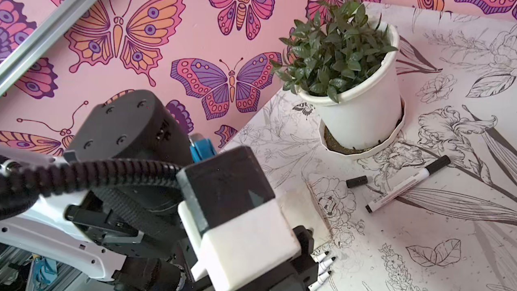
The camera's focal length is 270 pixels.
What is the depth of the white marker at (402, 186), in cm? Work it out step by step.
Real size ≈ 13.9 cm
Edge pixels: (367, 209), (449, 157)
Size in the image = √((449 − 367)² + (209 − 157)²) = 97 px
Depth = focal length × real size / size in the image = 270 × 13.9 / 97 = 38.7 cm
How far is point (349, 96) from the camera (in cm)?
38.1
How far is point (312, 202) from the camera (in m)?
0.49
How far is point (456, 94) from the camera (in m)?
0.46
